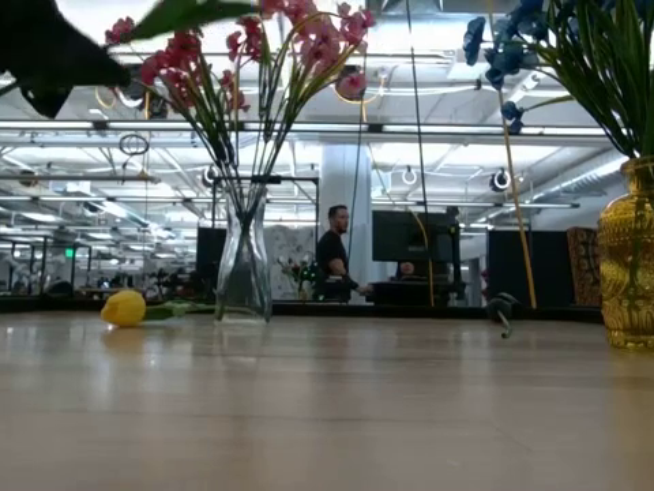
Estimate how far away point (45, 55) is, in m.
0.293
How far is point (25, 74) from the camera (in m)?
0.315
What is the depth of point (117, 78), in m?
0.312
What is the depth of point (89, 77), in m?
0.308
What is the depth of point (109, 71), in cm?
31.0
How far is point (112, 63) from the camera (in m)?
0.310
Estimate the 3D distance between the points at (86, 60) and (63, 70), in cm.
1.6
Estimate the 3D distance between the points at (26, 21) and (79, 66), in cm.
4.0
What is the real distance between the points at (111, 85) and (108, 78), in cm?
1.0
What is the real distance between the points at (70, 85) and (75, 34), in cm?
3.7
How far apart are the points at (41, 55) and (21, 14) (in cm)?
2.5
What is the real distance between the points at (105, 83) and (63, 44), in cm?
3.4
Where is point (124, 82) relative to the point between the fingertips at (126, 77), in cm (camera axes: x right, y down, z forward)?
-0.1, 0.4, 0.0
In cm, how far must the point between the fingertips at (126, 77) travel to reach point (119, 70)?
0.7
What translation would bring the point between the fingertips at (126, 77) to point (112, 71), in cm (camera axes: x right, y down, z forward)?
-0.7, -0.1, -0.7
